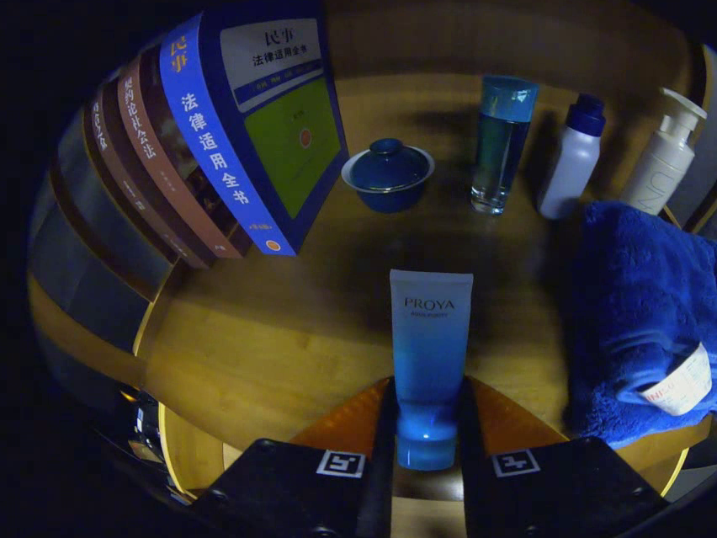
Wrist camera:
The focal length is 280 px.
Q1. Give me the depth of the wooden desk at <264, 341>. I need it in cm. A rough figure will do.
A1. 19cm

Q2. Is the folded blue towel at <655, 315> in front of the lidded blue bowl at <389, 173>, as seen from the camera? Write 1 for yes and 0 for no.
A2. 1

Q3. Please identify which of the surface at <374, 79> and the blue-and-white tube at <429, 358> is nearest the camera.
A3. the blue-and-white tube at <429, 358>

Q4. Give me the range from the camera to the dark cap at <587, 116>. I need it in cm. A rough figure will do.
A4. 11cm

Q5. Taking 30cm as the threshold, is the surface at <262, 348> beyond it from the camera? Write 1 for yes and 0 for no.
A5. 0

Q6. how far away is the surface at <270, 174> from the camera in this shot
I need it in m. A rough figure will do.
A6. 0.18m

